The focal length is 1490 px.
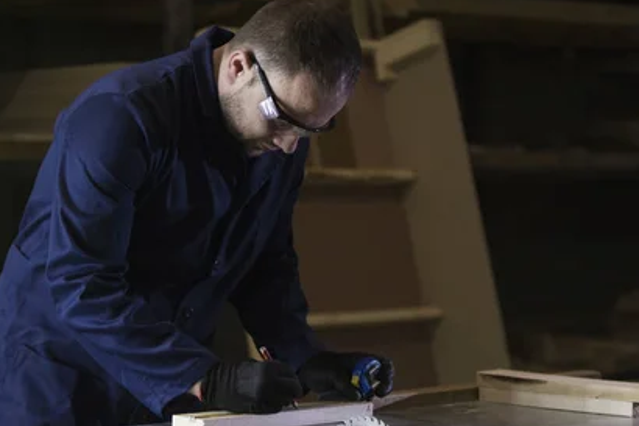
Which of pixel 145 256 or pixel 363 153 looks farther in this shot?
pixel 363 153

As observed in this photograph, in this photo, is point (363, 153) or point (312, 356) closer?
point (312, 356)

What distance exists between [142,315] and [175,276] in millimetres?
247

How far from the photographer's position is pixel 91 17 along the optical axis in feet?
17.5

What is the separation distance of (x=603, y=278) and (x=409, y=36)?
251cm

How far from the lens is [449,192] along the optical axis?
4.84m

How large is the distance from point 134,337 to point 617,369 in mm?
3159

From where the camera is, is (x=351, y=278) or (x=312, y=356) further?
(x=351, y=278)

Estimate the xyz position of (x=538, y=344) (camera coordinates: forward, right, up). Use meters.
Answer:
(5.63, 0.82, -0.49)

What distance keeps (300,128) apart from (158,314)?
466 millimetres

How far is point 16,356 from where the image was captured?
297cm

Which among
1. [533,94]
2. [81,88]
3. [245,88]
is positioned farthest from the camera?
[533,94]

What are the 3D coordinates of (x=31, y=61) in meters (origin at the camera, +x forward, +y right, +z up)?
(5.51, -1.06, 0.56)

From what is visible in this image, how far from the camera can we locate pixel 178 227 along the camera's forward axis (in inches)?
117

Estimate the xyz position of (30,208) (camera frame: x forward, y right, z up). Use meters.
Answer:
(3.00, -0.58, 0.01)

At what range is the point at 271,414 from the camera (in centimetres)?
283

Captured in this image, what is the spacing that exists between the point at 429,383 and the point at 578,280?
2108 millimetres

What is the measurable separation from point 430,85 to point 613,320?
160cm

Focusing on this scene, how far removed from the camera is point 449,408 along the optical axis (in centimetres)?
321

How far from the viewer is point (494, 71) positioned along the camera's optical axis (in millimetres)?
6555

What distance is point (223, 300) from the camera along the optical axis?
317 cm

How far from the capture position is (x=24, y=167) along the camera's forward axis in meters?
4.96

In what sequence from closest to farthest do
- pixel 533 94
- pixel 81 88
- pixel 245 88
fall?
pixel 245 88
pixel 81 88
pixel 533 94
